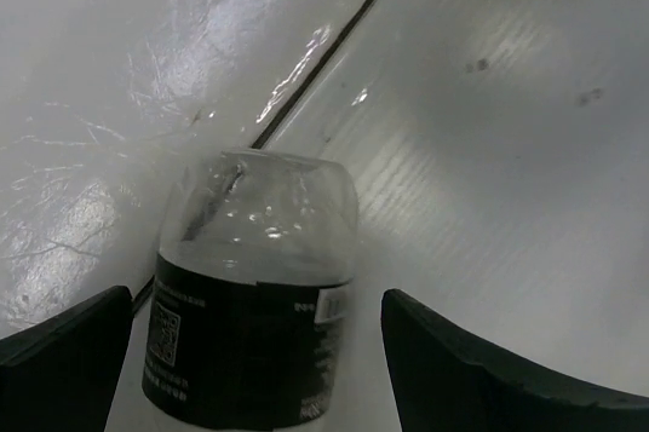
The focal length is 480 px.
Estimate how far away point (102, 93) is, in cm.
18.1
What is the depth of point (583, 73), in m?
0.176
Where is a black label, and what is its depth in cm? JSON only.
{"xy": [241, 356], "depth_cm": 13.0}
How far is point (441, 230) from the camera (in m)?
0.181
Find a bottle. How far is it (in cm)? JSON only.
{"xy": [254, 276], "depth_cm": 13.0}
